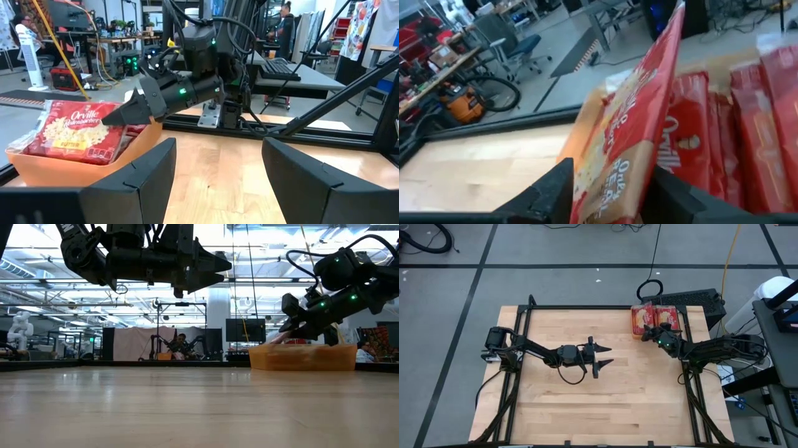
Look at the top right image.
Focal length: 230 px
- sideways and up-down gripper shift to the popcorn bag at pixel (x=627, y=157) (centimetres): right 0.8, then up 1.5
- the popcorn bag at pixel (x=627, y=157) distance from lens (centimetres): 8.5
